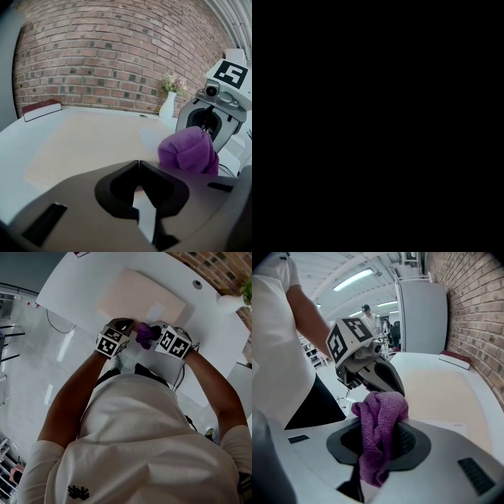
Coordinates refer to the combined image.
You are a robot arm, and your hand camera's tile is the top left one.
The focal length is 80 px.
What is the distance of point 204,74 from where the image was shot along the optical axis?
0.46 meters

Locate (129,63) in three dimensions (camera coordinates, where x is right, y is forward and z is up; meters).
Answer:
(0.010, 0.414, 0.404)

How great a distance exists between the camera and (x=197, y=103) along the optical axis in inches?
3.97

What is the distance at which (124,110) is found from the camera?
22.43 inches

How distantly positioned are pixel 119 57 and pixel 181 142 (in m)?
0.56

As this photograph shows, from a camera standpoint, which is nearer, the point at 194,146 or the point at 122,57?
the point at 194,146

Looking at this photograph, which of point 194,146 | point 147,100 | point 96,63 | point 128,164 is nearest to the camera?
point 194,146

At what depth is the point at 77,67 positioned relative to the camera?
38.5 cm

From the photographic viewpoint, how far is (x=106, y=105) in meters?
0.53

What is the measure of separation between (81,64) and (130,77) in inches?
13.02

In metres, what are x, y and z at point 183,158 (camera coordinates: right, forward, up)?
(0.063, 0.067, -0.037)

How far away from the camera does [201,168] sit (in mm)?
54

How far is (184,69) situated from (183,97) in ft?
0.87

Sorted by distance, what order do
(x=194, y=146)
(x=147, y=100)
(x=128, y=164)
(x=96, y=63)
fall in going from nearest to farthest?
(x=194, y=146)
(x=128, y=164)
(x=96, y=63)
(x=147, y=100)

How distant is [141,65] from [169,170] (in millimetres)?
582

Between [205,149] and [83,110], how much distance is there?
0.55 m

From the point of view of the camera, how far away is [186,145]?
2.64 inches

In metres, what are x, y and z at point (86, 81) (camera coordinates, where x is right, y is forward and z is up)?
(-0.260, 0.437, 0.282)

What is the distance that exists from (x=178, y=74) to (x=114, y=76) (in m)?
0.52

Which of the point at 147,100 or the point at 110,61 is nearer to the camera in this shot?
the point at 110,61

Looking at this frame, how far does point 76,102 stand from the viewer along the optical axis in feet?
1.61

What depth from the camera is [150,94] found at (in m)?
0.53

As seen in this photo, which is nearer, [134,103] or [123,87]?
[123,87]
